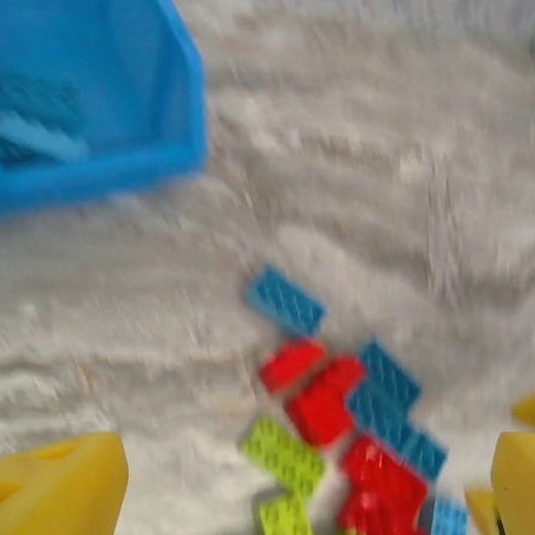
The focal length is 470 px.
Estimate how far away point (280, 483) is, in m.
0.339
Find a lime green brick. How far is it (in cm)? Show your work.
Pixel: (294, 463)
Endpoints: (252, 431), (318, 483)
Apparent size = √((318 − 252)² + (483 − 431)²) = 84 px
Real size ≈ 6.2 cm
Distance from the camera = focal length × real size / apparent size = 470 × 6.2 / 84 = 34.7 cm
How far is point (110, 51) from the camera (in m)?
0.427
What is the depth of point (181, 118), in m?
0.354
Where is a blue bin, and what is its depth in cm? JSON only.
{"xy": [124, 56], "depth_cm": 41.5}
